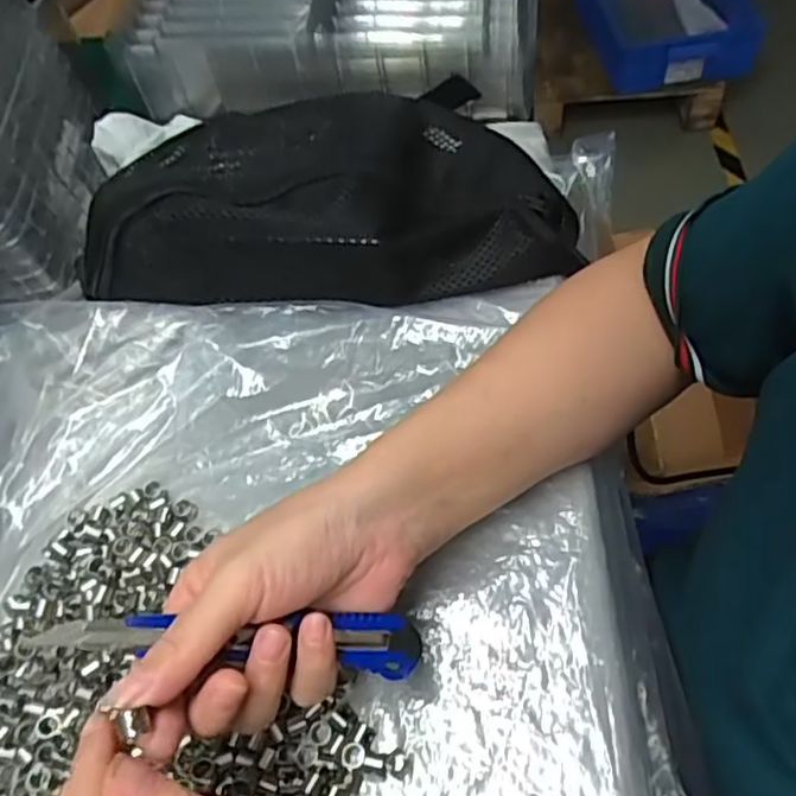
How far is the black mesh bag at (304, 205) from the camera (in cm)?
45.5
